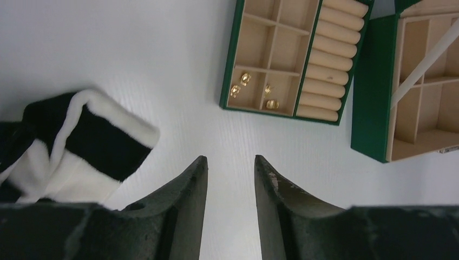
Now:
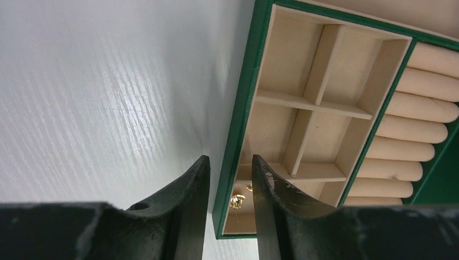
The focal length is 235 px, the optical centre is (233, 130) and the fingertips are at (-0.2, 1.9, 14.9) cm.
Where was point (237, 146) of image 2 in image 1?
[233, 53]
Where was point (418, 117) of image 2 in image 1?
[336, 38]
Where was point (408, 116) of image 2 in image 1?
[330, 36]
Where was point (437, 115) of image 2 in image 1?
[346, 37]
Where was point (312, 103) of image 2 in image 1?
[275, 20]
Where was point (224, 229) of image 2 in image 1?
[228, 103]
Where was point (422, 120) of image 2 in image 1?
[339, 40]
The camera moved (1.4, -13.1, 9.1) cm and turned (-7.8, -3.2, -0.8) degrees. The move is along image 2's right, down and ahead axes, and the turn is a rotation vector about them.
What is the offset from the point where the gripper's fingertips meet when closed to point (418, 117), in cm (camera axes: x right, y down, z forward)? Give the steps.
In image 1: (336, 38)
Lens distortion: small
Corrected for the turn = (336, 38) rotated by (7.8, 3.2, 0.8) degrees = (361, -3)
Parallax in y = -3 - 117 = -120 px
Pixels from centre = -3 - 130 = -133 px
Depth = (focal length * move down - pixels from centre * move ahead) / parallax = (235 * (-13.1) - (-133) * 9.1) / (-120) = (-3078.5 - (-1210.3)) / (-120) = -1868.2 / (-120) = 15.6 cm
Right of the camera ≈ 12.5 cm
Down from the camera ≈ -0.9 cm
Offset = (right, down, depth) - fingertips = (12.5, -0.9, 15.6) - (-0.2, 1.9, 14.9) = (12.7, -2.8, 0.7) cm
Would the fingertips close on that exact spot? no
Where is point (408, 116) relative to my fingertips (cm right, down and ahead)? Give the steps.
In image 1: (330, 36)
Lens distortion: small
Corrected for the turn = (330, 36) rotated by (7.8, 3.2, 0.8) degrees = (355, -5)
Parallax in y = -5 - 116 = -121 px
Pixels from centre = -5 - 130 = -135 px
Depth = (focal length * move down - pixels from centre * move ahead) / parallax = (235 * (-13.1) - (-135) * 9.1) / (-121) = (-3078.5 - (-1228.5)) / (-121) = -1850 / (-121) = 15.3 cm
Right of the camera ≈ 11.6 cm
Down from the camera ≈ -1.0 cm
Offset = (right, down, depth) - fingertips = (11.6, -1.0, 15.3) - (-0.2, 1.9, 14.9) = (11.8, -2.9, 0.4) cm
Would the fingertips close on that exact spot? no
